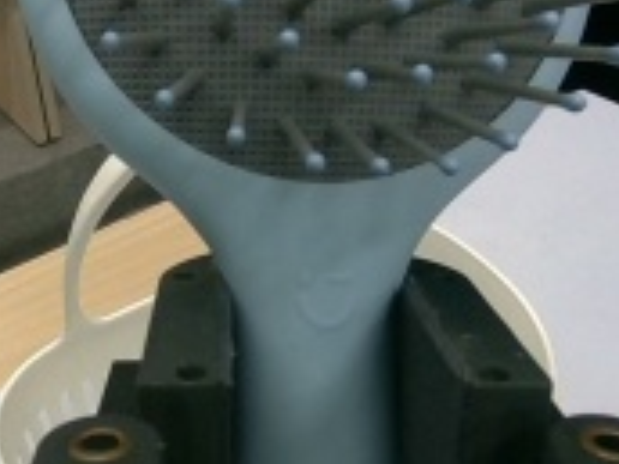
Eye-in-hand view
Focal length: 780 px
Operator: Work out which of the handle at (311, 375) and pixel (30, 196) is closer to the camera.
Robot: The handle at (311, 375)
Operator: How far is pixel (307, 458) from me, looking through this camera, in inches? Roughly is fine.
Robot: ~4 inches
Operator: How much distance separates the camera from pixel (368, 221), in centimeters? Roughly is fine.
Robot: ~9 centimeters
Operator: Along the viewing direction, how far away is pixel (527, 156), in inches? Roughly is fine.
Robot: ~20 inches
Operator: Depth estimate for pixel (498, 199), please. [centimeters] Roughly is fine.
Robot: ~47 centimeters
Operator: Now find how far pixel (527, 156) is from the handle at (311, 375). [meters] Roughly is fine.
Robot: ~0.45 meters
